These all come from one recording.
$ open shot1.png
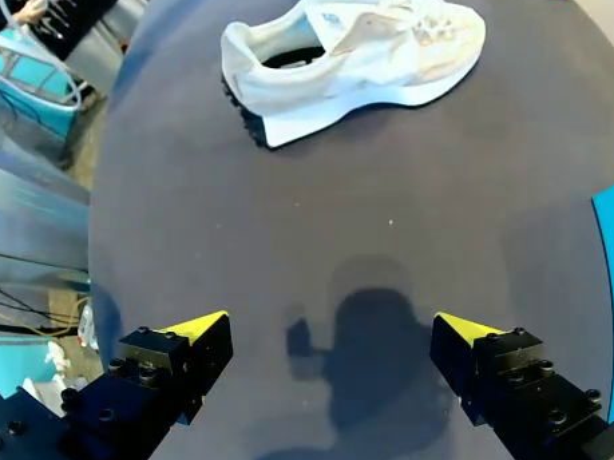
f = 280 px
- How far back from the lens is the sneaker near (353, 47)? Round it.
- 0.18m
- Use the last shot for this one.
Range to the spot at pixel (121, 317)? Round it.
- 0.29m
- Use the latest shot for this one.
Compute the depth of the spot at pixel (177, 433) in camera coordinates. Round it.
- 0.24m
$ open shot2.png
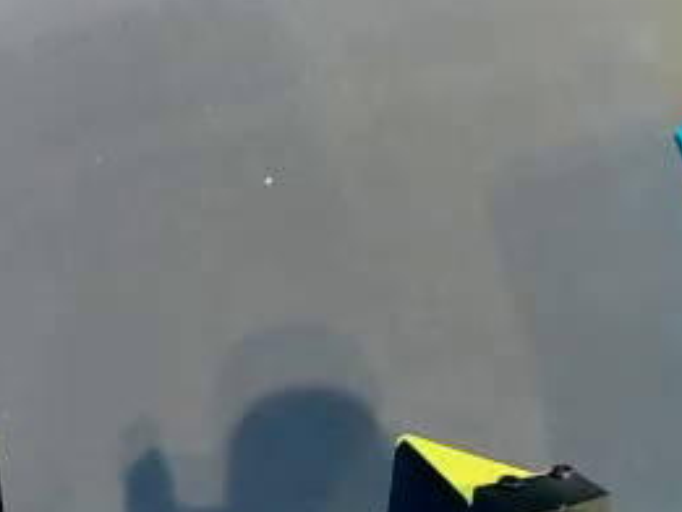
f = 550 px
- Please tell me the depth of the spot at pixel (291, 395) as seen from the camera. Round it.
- 0.24m
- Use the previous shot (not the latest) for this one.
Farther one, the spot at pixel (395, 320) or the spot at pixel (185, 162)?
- the spot at pixel (185, 162)
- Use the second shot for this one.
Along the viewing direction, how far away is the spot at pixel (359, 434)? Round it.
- 0.24m
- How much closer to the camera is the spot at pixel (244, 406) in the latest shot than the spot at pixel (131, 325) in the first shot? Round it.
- 0.05m
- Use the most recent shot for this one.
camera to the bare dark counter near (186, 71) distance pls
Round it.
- 0.26m
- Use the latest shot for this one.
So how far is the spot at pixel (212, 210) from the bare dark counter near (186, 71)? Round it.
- 0.08m
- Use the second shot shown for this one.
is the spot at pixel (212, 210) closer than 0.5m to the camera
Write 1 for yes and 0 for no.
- 1
